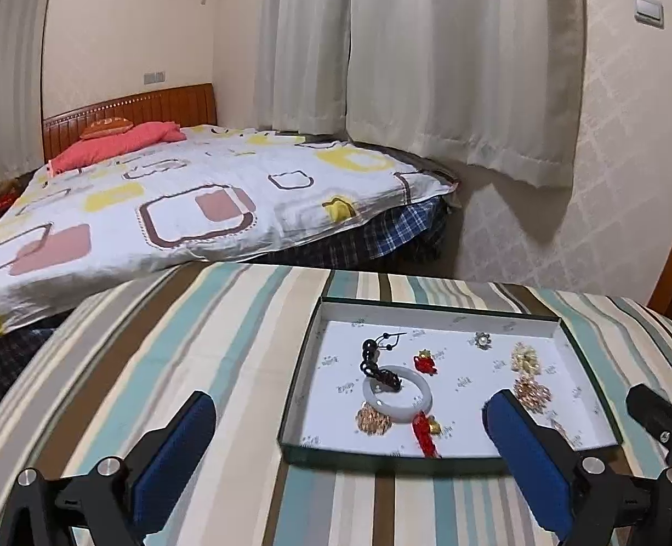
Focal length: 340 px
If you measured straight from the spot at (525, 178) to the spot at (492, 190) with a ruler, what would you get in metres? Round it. 0.19 m
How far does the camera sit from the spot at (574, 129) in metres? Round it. 0.67 m
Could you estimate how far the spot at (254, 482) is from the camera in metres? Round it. 0.23 m
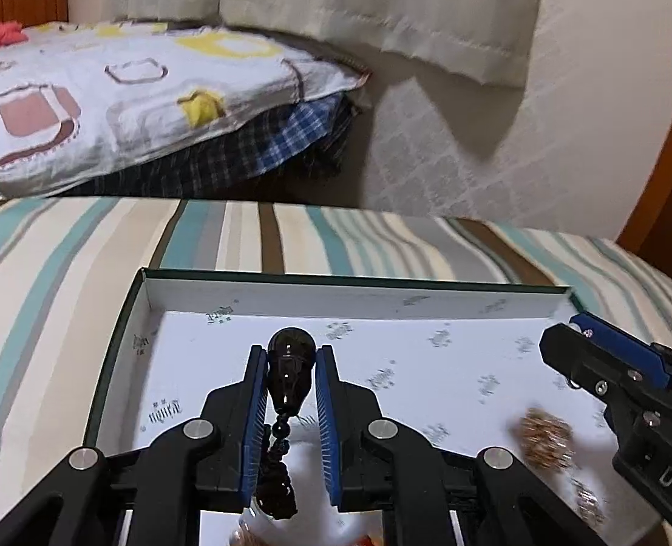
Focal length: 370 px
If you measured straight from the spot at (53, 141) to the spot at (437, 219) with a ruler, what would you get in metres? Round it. 0.51 m
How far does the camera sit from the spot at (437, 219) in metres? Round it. 0.42 m
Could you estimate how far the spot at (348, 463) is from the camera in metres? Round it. 0.07 m
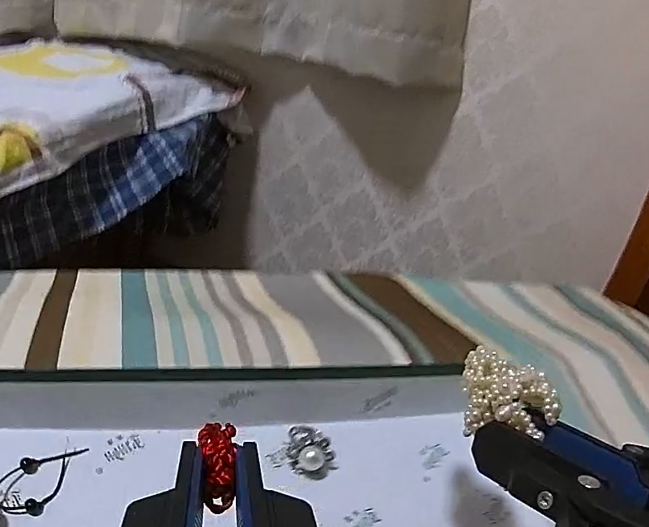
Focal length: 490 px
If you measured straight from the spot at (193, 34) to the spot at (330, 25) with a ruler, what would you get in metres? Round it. 0.22 m
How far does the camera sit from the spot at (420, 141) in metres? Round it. 0.79 m
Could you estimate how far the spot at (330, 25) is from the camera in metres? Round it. 0.72 m
